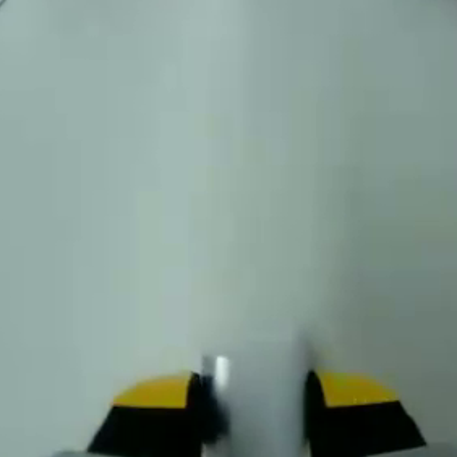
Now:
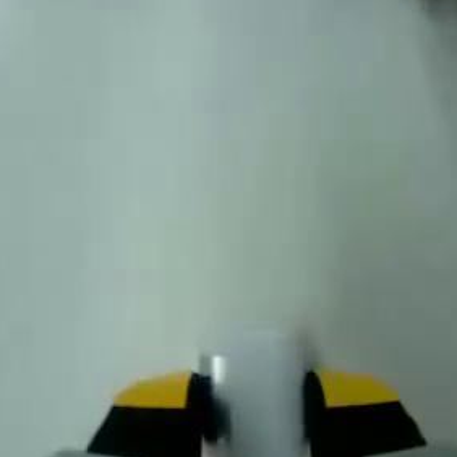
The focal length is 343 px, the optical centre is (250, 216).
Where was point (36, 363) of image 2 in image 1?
[122, 380]
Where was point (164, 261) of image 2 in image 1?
[272, 265]
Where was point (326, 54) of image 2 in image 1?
[400, 63]
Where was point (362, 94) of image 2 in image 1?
[437, 104]
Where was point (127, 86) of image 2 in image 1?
[208, 85]
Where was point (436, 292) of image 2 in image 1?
out of view
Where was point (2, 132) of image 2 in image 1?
[63, 128]
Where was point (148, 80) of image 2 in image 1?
[231, 80]
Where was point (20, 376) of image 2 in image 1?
[100, 395]
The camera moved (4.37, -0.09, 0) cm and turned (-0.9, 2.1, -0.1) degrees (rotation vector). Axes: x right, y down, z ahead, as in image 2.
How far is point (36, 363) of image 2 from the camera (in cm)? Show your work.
In image 1: (122, 380)
Lens distortion: too large to triangulate
Depth by eye ≈ 13.6 cm
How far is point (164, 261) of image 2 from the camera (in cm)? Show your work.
In image 1: (272, 265)
Lens distortion: small
Corrected for the turn = (272, 265) rotated by (0.9, -2.1, 0.1) degrees = (259, 259)
Parallax in x = 259 - 164 = 95 px
Pixels from centre = 259 - 250 = 9 px
Depth = (focal length × move right - pixels from centre × move ahead) / parallax = (343 × 4.37 - 9 × 0) / 95 = (1498.91 - 0) / 95 = 1498.91 / 95 = 15.8 cm
